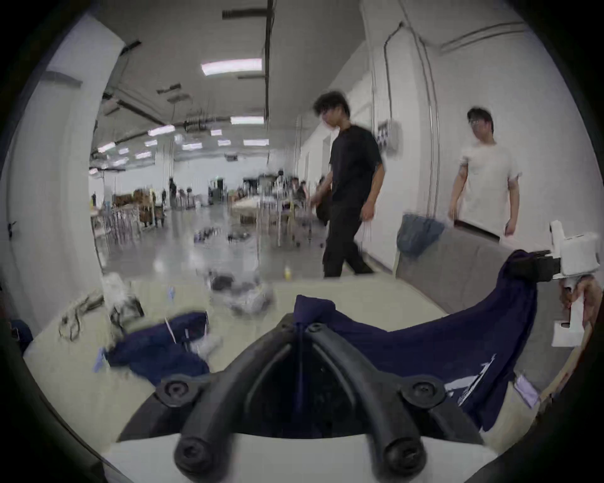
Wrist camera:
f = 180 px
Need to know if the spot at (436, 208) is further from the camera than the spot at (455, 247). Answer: yes
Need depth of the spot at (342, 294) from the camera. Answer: It's about 83.3 cm away.
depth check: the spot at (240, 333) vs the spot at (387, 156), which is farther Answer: The farther one is the spot at (387, 156).
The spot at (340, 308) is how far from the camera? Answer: It's 72.6 cm away.
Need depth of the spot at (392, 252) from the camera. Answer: 201.0 cm, roughly.
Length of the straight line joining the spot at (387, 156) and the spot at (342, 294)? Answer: Roughly 199.6 cm.
